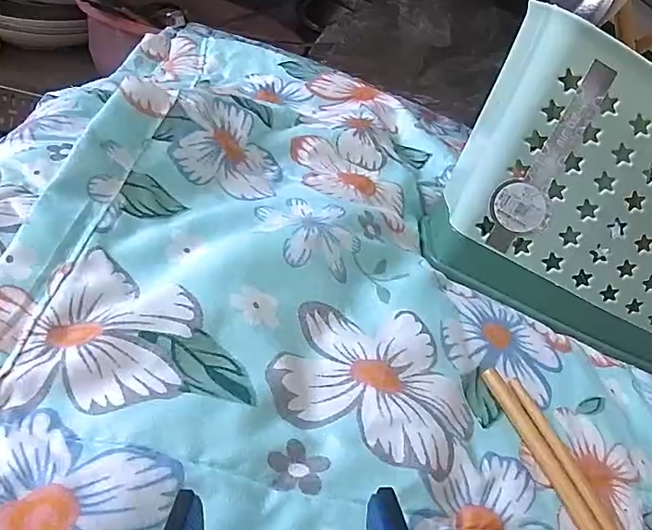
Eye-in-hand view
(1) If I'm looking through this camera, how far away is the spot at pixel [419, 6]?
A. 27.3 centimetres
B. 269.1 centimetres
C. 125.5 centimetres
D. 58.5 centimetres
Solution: D
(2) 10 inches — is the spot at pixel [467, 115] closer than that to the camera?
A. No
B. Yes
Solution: A
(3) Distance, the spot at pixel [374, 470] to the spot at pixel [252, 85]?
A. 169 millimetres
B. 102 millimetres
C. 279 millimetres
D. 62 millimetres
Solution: C
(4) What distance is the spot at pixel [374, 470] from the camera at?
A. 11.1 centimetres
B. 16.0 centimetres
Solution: B
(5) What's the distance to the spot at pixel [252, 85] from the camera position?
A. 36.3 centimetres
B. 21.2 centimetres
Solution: A
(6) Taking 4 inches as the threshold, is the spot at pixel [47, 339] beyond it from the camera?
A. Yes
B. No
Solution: A
